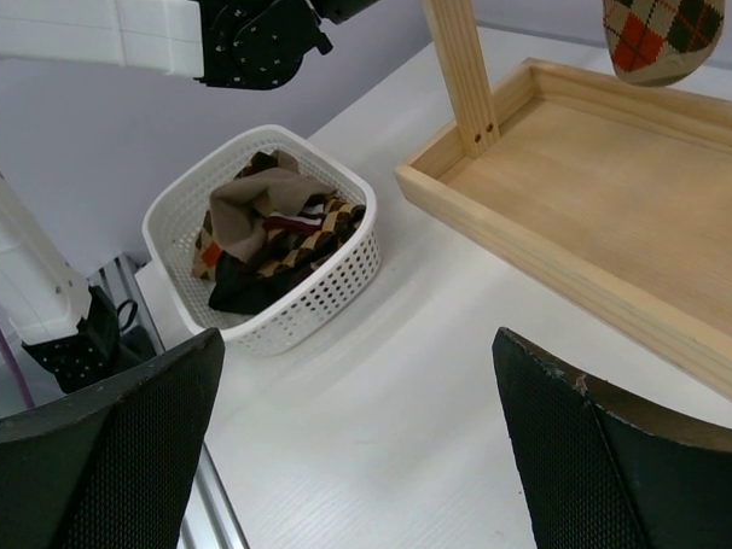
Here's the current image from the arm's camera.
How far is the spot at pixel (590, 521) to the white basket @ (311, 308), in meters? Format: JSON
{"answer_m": 0.406}
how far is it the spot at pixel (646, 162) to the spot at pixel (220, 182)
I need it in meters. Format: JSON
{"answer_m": 0.555}
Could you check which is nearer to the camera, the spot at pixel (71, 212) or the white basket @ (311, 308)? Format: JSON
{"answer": "white basket @ (311, 308)"}
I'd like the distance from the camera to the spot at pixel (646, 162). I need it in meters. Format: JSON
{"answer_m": 0.484}
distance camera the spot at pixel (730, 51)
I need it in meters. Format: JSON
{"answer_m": 0.543}
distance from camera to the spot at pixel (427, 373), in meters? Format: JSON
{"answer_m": 0.440}
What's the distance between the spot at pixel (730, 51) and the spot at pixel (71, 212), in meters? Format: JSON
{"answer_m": 0.908}
